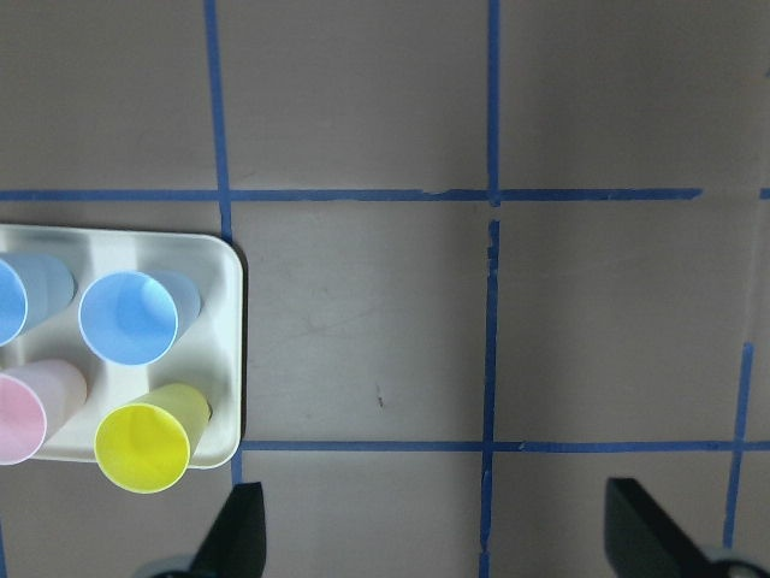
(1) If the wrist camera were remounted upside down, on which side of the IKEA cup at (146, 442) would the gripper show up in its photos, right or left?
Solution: left
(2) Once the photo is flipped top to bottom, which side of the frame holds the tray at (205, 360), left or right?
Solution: left
